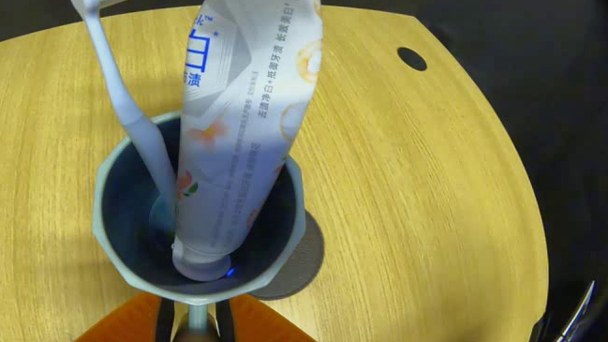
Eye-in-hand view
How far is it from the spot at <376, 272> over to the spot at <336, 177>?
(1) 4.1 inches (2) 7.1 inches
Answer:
1
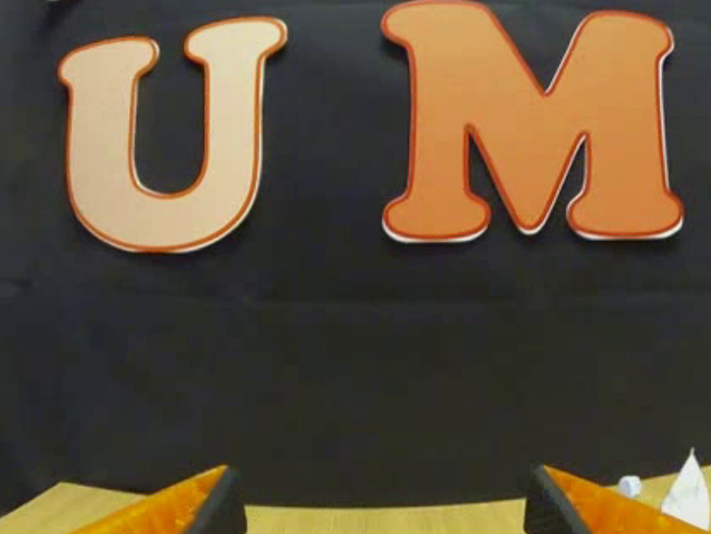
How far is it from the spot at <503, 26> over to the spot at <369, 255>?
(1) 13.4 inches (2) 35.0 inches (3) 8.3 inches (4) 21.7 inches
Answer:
1
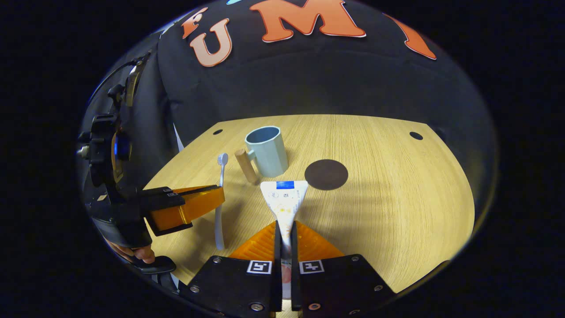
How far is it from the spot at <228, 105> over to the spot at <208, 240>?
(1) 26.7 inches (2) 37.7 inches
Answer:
1
